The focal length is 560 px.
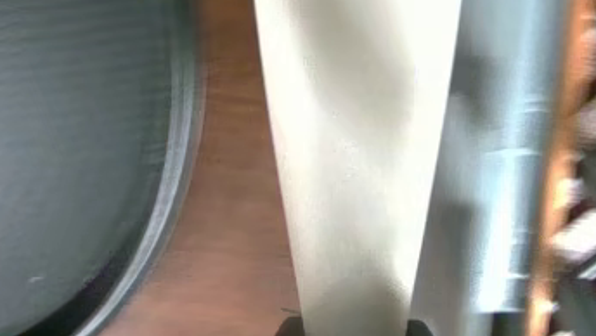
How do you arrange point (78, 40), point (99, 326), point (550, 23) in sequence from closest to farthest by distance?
point (550, 23) < point (78, 40) < point (99, 326)

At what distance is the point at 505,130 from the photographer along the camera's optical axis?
0.459 feet

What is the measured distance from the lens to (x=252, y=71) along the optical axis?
209 mm

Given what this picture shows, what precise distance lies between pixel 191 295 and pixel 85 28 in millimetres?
119

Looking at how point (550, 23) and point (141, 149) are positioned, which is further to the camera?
point (141, 149)

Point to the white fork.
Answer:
(359, 94)

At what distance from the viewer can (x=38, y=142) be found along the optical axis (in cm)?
22.6

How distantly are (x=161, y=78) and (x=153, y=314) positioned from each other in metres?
0.111

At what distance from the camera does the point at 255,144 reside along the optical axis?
22.1 cm

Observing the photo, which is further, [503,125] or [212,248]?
[212,248]

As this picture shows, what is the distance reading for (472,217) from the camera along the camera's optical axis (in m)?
0.150

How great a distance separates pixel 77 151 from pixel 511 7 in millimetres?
170

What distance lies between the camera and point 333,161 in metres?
0.087

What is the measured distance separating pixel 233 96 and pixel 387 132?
0.444ft

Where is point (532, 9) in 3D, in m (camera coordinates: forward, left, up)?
(0.127, -0.056, 0.037)

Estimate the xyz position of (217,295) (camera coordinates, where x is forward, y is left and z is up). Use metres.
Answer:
(0.252, 0.034, -0.055)

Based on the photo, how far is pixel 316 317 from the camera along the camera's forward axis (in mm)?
95

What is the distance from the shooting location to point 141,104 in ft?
0.706
